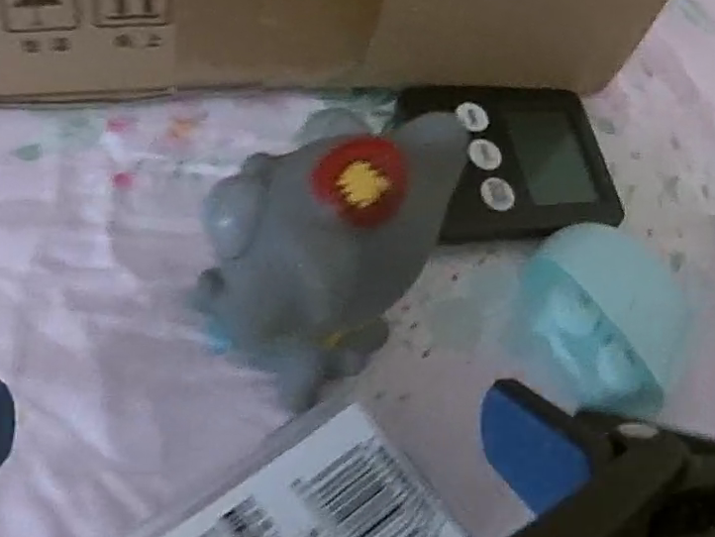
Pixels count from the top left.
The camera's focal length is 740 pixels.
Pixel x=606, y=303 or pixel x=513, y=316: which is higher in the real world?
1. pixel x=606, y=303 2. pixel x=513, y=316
1.

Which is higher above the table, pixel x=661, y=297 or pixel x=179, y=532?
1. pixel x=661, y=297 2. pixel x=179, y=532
1.

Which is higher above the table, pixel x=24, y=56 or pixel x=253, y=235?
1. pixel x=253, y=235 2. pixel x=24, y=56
1.

